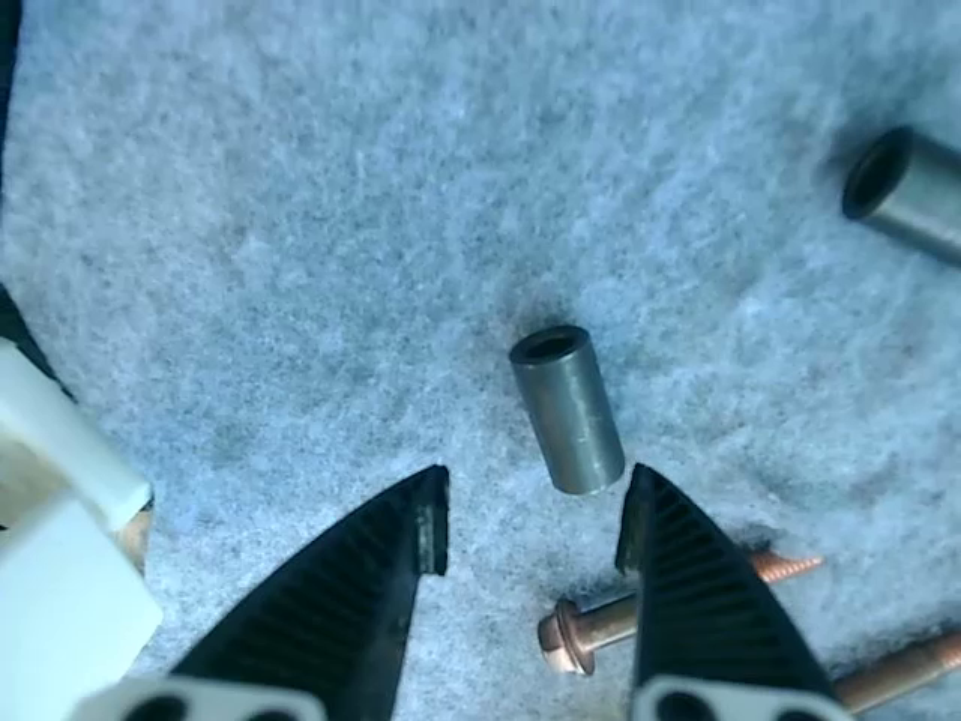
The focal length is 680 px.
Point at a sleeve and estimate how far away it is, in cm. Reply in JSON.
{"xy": [569, 409], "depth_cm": 14.2}
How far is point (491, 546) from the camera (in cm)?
17.7
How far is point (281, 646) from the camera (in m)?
0.083
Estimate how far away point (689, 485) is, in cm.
16.4
